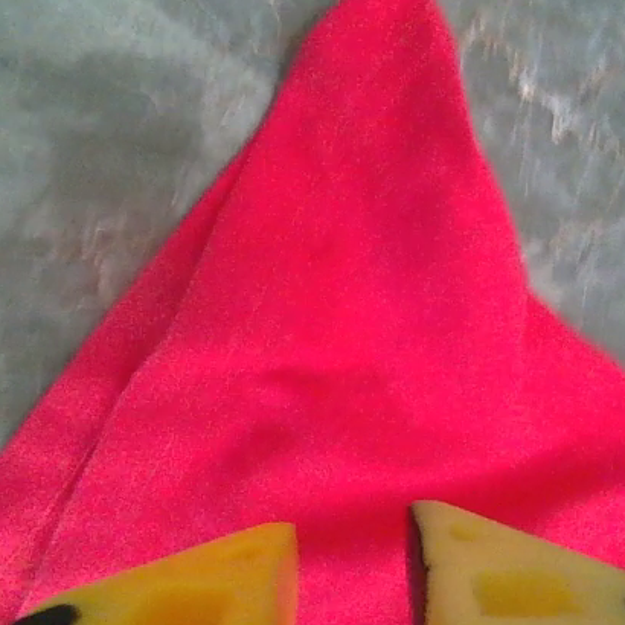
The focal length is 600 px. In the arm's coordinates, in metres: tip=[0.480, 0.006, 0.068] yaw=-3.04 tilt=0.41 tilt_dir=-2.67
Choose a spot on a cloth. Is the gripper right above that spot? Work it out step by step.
Cloth: pixel (351, 326)
Spot straight below the gripper: (271, 406)
Offset right in the image ≈ 0.020 m
Offset up in the image ≈ 0.016 m
Image right, in the arm's axes = (cos(yaw), sin(yaw)) = (cos(-3.04), sin(-3.04)) = (-0.995, -0.101)
Image up, in the arm's axes = (-sin(yaw), cos(yaw)) = (0.101, -0.995)
Move = offset right · image right + offset up · image up = 0.020 · (-0.995, -0.101) + 0.016 · (0.101, -0.995) = (-0.018, -0.018) m
Target = tip + move = (0.480, 0.006) + (-0.018, -0.018) = (0.462, -0.012) m
Distance to move = √((-0.018)² + (-0.018)²) = 0.025 m
Lined up (within 0.02 m)? 0.025 ≥ 0.02, so no
